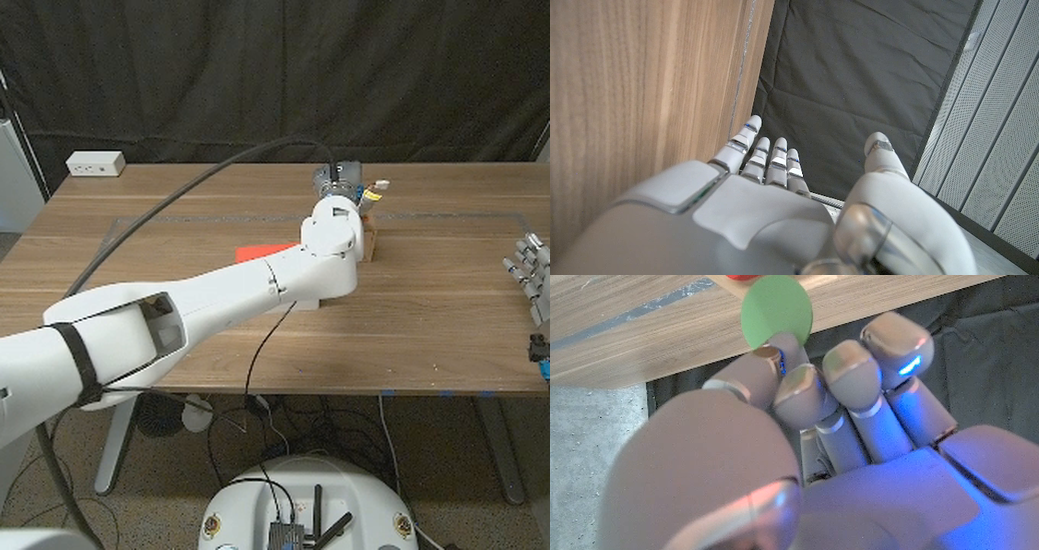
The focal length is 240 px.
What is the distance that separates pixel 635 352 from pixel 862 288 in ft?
1.41

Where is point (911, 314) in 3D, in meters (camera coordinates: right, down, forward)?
(0.243, -0.187, 0.473)

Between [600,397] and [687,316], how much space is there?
0.49 m

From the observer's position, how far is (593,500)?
664mm

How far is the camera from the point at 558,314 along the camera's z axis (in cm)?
34.5

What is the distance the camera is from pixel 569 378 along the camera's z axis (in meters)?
0.59

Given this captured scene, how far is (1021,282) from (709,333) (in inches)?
22.96

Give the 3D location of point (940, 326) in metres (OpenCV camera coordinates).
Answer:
(0.296, -0.159, 0.456)

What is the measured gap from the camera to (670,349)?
0.51 metres

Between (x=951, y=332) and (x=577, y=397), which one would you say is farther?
(x=577, y=397)

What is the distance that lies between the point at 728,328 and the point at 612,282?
0.566ft

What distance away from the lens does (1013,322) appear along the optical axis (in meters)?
0.41

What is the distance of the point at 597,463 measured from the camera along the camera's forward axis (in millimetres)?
685

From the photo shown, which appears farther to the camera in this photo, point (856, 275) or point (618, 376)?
point (618, 376)

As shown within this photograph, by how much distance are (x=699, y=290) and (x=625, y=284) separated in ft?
0.25

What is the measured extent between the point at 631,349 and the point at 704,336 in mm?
135

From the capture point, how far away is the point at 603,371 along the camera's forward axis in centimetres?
57.9

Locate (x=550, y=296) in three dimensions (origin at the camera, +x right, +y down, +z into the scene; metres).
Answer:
(-0.269, -0.120, 0.307)

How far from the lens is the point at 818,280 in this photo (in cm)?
17.8

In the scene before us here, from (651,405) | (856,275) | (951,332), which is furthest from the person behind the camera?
(651,405)

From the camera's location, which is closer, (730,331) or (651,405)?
(730,331)

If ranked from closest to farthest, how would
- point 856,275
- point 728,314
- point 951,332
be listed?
point 856,275, point 728,314, point 951,332

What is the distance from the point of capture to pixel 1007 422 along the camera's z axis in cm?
42.9
